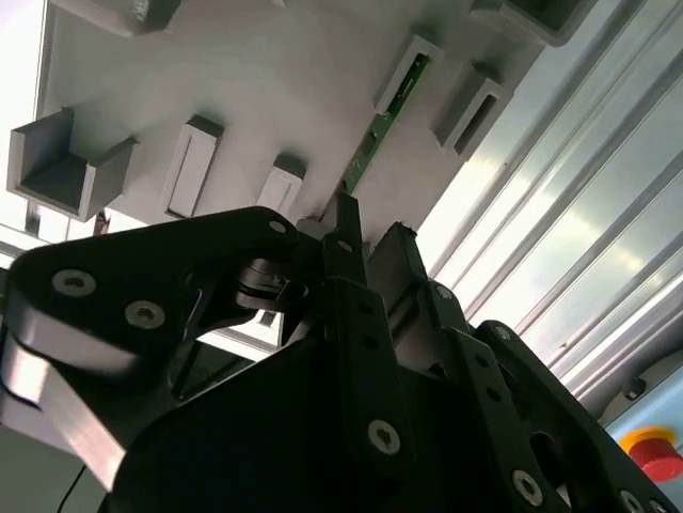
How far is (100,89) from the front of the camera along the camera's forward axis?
21.0cm

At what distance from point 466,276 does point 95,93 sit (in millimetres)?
234

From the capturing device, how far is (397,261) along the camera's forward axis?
0.140 meters

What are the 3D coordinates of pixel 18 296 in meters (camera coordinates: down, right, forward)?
(0.006, -0.048, 0.062)

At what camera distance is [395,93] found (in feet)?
0.609

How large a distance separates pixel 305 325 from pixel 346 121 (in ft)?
0.462

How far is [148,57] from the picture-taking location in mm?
201

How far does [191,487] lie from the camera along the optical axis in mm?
53

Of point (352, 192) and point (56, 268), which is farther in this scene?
point (352, 192)

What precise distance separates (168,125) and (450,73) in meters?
0.144

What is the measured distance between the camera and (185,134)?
0.210m

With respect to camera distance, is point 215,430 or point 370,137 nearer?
point 215,430

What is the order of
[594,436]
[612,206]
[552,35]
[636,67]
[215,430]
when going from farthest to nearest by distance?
[612,206] → [636,67] → [552,35] → [594,436] → [215,430]

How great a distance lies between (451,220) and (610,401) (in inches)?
8.26

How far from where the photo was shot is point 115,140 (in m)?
0.224

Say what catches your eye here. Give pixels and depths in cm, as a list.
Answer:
- green ram [376,133]: 21.1 cm
- plate [268,96]: 20.9 cm

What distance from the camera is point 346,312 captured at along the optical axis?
85 millimetres

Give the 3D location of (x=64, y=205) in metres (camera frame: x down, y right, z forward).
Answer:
(-0.024, -0.134, 0.204)
